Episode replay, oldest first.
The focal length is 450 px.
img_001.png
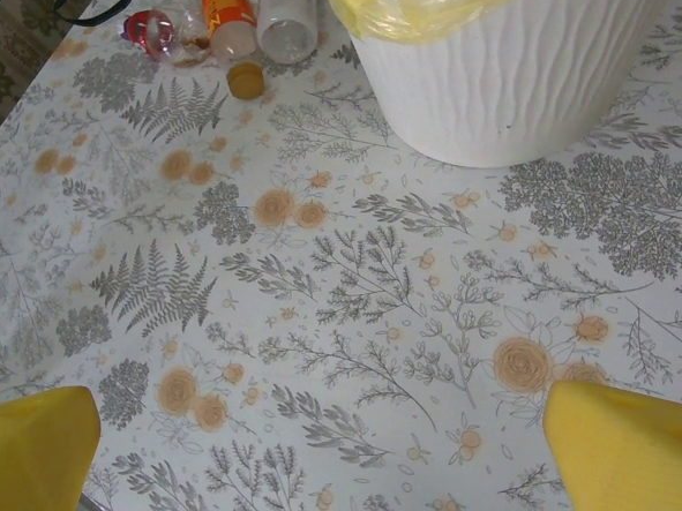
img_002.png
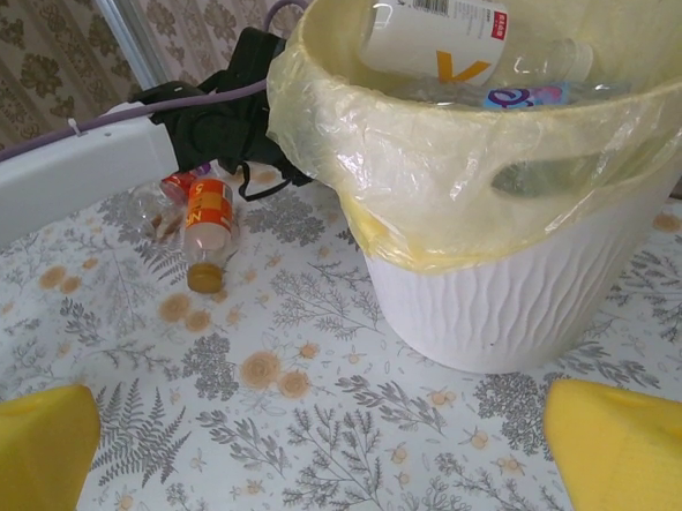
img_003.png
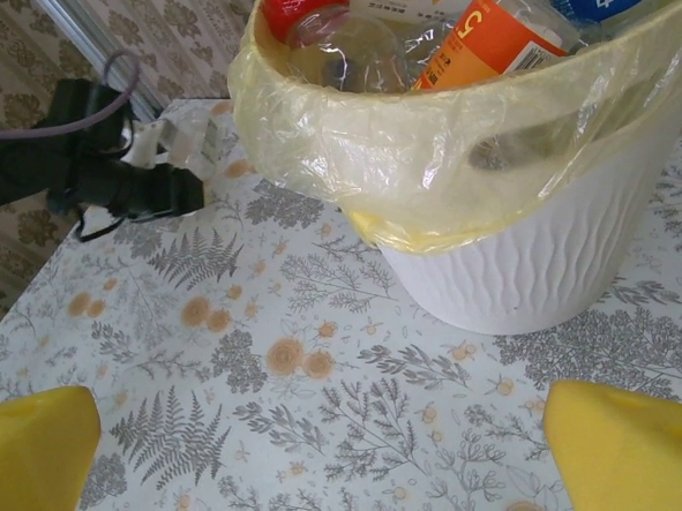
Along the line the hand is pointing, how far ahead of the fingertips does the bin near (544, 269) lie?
191 mm

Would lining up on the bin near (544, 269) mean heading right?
yes

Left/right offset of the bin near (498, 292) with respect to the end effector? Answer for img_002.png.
123 mm to the right

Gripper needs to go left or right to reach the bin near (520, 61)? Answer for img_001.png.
right

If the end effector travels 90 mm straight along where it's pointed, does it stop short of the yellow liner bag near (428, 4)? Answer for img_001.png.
yes

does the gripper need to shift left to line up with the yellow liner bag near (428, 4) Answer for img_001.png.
no

